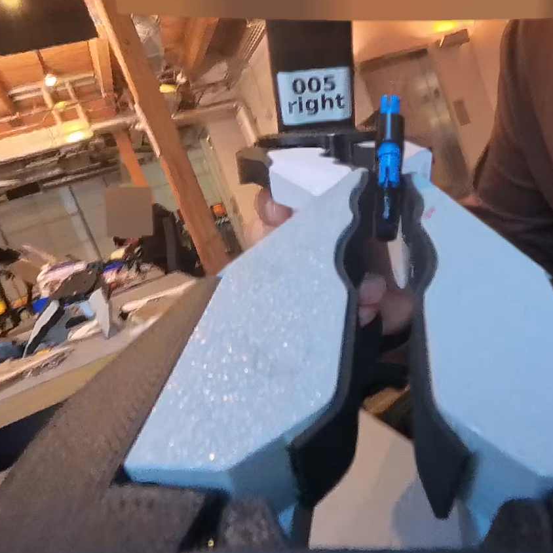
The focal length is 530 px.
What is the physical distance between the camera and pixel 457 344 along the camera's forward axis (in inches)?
3.10

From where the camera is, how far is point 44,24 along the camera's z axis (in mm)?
3935

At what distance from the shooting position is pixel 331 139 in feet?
0.82

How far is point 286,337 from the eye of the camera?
0.09 metres

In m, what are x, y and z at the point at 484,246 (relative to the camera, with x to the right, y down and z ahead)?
(0.041, -0.006, 0.096)

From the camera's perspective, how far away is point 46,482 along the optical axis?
7.3 centimetres

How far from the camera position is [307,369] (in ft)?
0.26

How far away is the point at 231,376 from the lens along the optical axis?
0.267ft

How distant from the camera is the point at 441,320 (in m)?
0.08

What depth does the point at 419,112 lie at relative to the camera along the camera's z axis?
4396 mm
